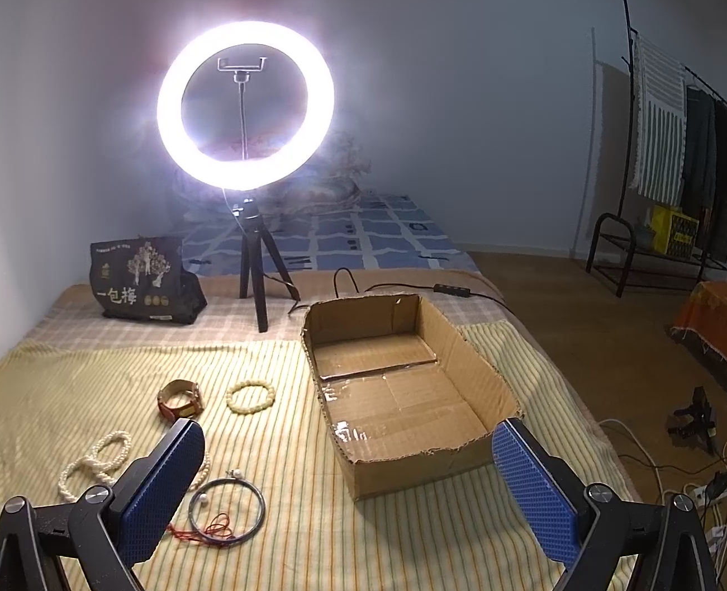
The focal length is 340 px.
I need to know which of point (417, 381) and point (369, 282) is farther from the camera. Point (369, 282)
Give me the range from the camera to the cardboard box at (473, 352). Roughly 36.3 centimeters
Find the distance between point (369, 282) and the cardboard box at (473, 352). Roughly 33.8 centimeters
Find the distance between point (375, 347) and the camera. Roughly 46.2 centimeters
